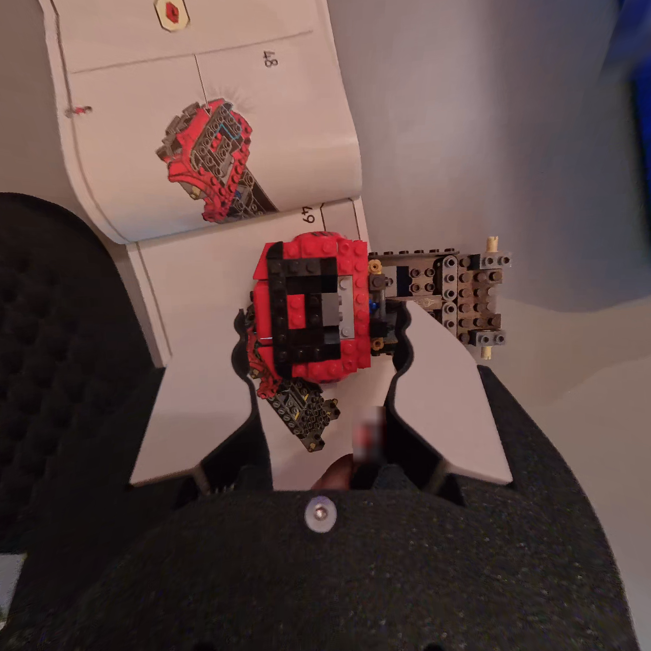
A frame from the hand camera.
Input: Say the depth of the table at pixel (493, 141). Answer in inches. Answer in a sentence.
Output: Relative to the camera, the table at pixel (493, 141) sits at a depth of 5.8 inches.
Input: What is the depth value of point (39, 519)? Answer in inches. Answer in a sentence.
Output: Judging by eye, point (39, 519) is 5.6 inches from the camera.
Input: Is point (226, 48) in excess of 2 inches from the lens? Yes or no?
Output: Yes
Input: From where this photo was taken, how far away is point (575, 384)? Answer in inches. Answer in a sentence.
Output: Measured from the camera, point (575, 384) is 6.6 inches away.
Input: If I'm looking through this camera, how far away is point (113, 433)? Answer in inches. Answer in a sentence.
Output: Judging by eye, point (113, 433) is 2.7 inches from the camera.
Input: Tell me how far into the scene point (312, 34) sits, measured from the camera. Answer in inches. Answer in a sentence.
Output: Point (312, 34) sits 5.3 inches from the camera.
